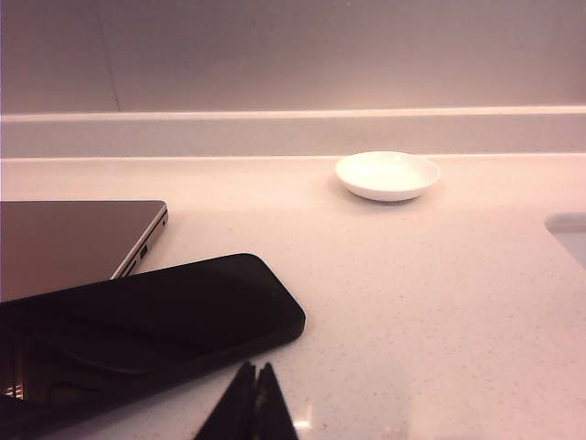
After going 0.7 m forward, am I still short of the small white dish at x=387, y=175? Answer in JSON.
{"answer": false}
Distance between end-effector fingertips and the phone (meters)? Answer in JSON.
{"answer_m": 0.150}
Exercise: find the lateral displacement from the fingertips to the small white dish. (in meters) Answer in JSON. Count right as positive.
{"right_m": 0.096}
